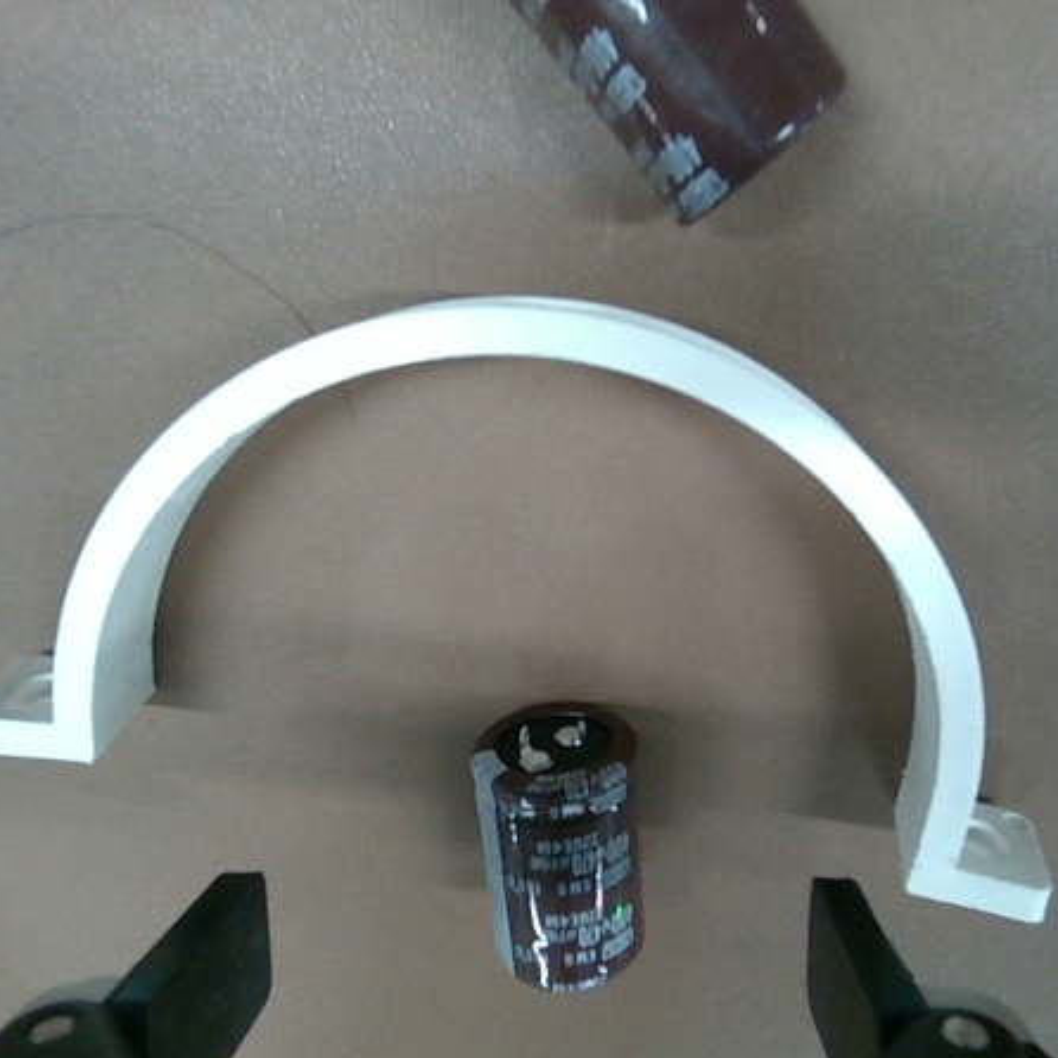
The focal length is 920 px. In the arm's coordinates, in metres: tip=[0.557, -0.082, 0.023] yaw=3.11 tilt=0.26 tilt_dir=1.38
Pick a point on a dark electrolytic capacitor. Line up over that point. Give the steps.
Dark electrolytic capacitor: pixel (563, 867)
Spot straight below the gripper: (539, 921)
Gap right in the image ≈ 0.005 m
Gap up in the image ≈ 0.012 m
Image right, in the arm's axes = (cos(yaw), sin(yaw)) = (cos(3.11), sin(3.11)) = (-1.000, 0.032)
Image up, in the arm's axes = (-sin(yaw), cos(yaw)) = (-0.032, -1.000)
Move = gap right * image right + gap up * image up = 0.005 * (-1.000, 0.032) + 0.012 * (-0.032, -1.000) = (-0.005, -0.012) m
Target = tip + move = (0.557, -0.082) + (-0.005, -0.012) = (0.552, -0.094) m
Distance to move = sqrt((-0.005)^2 + (-0.012)^2) = 0.013 m
Already lined up (within 0.02 m)? 0.013 < 0.02, so yes
